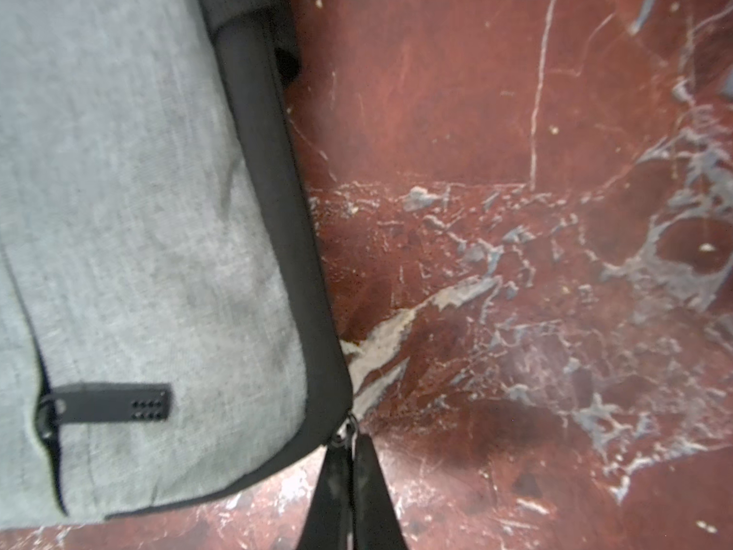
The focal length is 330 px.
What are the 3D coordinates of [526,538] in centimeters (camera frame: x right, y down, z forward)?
(5.5, 8.4, 11.7)

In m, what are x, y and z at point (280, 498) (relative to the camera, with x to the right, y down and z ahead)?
(-0.033, 0.080, 0.125)

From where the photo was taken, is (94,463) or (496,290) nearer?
(94,463)

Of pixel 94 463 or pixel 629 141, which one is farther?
pixel 629 141

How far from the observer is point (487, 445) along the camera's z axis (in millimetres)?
115

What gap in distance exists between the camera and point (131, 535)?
134 mm

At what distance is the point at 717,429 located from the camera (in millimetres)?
108

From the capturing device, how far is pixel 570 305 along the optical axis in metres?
0.108

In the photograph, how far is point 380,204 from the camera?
0.110 metres

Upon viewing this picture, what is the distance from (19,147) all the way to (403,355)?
0.116 meters

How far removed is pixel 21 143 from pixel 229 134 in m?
0.047

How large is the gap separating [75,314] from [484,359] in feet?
0.384

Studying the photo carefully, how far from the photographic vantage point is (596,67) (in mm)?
100

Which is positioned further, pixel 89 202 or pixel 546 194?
pixel 546 194

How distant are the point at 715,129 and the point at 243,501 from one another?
7.66 inches

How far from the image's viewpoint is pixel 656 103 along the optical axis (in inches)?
3.92

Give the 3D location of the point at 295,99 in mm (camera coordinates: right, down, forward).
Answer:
(-25, -56, 109)

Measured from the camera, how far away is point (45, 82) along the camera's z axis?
0.068m

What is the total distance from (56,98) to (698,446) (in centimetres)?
19.8

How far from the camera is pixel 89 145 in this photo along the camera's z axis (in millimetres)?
70
